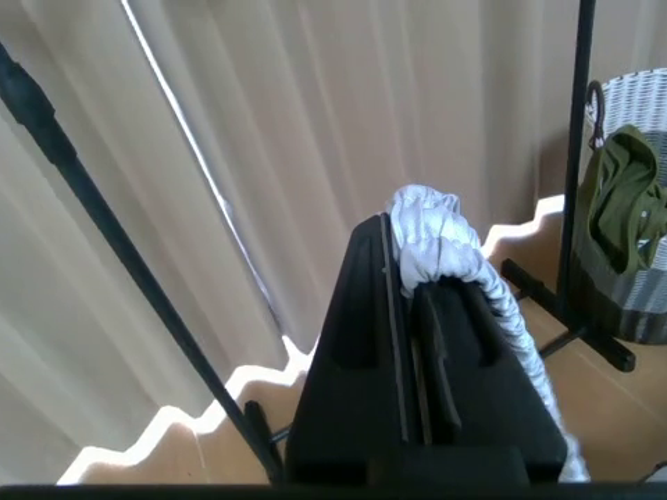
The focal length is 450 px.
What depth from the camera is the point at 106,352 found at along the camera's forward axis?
923mm

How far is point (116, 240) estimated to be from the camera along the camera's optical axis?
529mm

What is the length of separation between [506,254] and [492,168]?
25.4 centimetres

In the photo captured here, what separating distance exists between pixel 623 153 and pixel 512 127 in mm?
439

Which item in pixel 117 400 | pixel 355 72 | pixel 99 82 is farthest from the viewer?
pixel 117 400

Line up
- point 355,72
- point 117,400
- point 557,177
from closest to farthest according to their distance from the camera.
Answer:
point 355,72
point 117,400
point 557,177

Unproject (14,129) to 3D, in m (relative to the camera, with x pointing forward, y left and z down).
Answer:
(0.645, 0.436, -0.165)

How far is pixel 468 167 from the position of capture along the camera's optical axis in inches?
41.92

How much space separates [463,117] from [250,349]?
71.4 centimetres

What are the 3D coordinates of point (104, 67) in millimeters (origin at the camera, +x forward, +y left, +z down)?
(673, 330, -265)

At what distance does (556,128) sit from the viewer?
1.12 metres

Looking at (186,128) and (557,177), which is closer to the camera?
(186,128)

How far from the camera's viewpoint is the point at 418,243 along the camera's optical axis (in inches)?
3.45

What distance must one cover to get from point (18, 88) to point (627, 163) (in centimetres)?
76.1

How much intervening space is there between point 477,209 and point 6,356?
1049mm

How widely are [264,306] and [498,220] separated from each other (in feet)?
2.19

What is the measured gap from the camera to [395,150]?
0.95 m

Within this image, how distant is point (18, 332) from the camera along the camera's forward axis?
821mm

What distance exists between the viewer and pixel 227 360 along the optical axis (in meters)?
1.05

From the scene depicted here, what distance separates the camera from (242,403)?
107.2cm

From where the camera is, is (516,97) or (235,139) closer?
(235,139)

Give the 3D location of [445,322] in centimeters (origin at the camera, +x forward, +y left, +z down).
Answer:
(7.9, -2.0, 1.3)

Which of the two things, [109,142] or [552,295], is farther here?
[552,295]
